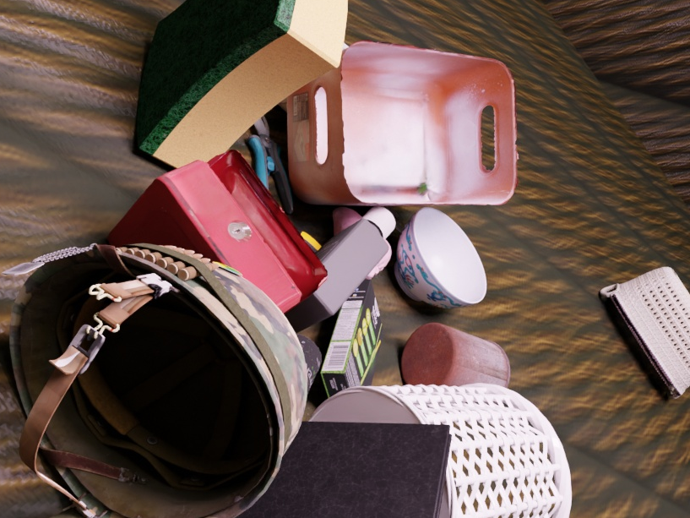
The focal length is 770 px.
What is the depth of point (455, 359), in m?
0.902
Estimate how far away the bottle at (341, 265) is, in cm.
84.2
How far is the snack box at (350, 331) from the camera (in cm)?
83.2
